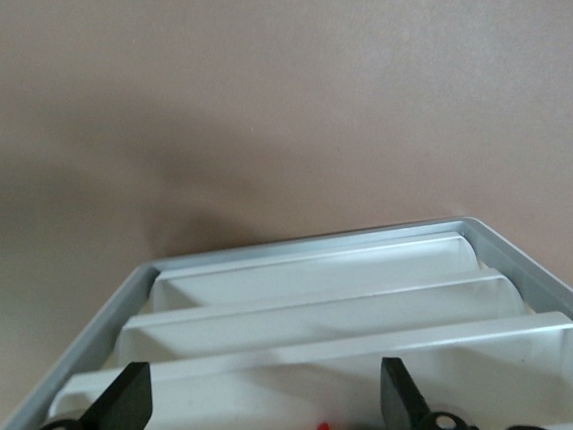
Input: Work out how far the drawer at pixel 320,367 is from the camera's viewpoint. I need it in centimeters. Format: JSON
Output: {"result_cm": 18.4}
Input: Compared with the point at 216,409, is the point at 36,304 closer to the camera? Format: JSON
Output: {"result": false}
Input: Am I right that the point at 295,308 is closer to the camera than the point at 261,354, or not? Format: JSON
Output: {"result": false}
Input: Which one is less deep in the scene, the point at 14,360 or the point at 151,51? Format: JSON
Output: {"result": "point at 151,51"}
